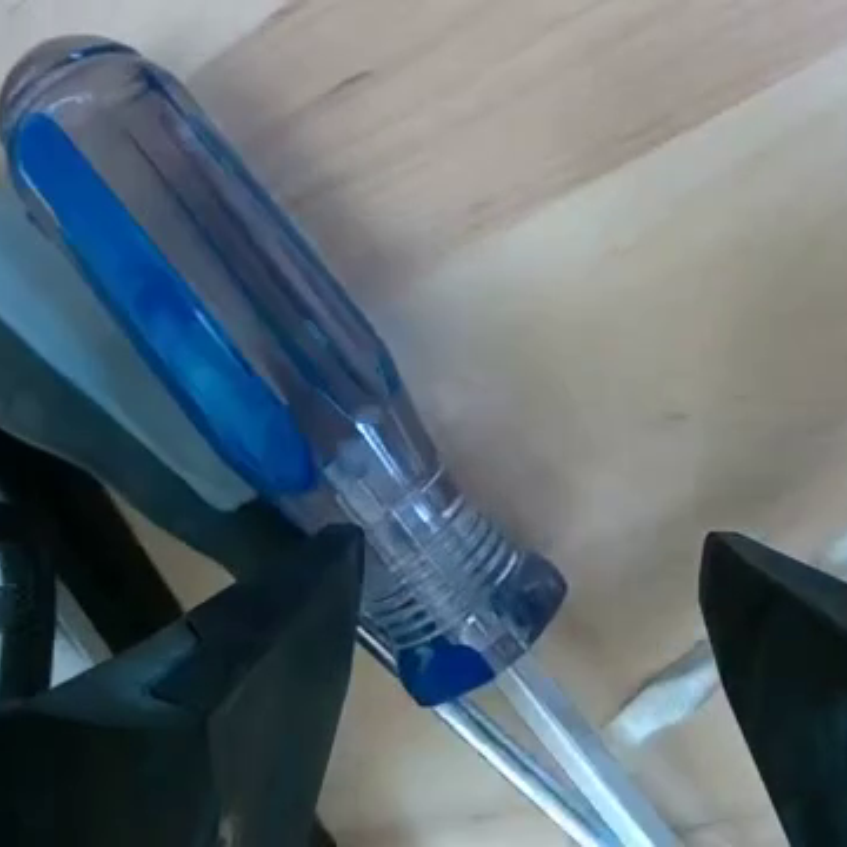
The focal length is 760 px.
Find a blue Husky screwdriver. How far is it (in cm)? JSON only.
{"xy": [212, 283], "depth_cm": 9.9}
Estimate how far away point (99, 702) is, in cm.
6.1
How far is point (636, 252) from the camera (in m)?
0.105
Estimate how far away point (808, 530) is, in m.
0.112
